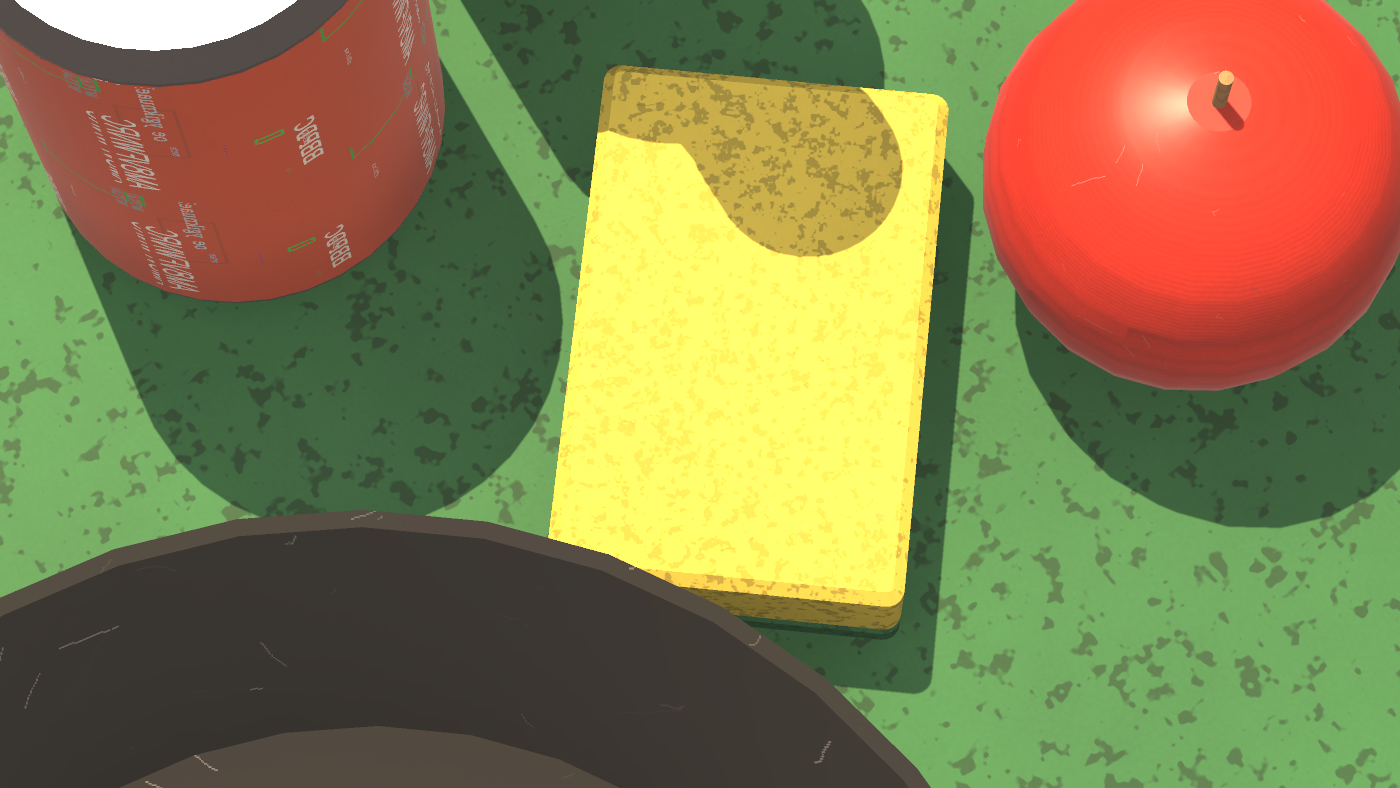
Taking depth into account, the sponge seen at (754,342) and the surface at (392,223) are 7.2 centimetres apart.
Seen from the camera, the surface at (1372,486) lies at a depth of 70.9 centimetres.
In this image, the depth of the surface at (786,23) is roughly 73.8 centimetres.
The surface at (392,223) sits 71.6 centimetres from the camera.
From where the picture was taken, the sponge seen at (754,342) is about 69.1 centimetres away.
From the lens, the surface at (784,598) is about 68.0 centimetres away.
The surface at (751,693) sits 66.0 centimetres from the camera.
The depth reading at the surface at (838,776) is 65.7 centimetres.
